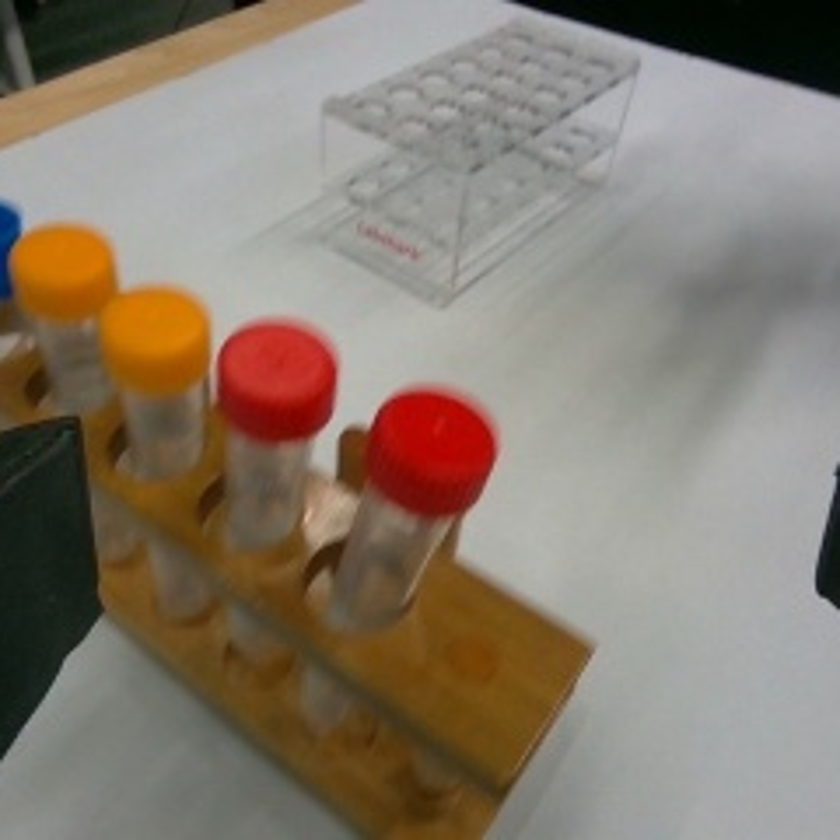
Width-wise, the red cap at [278, 369] comes in at 1.9 cm.
The red cap at [278, 369] appears at a camera distance of 12.8 cm.
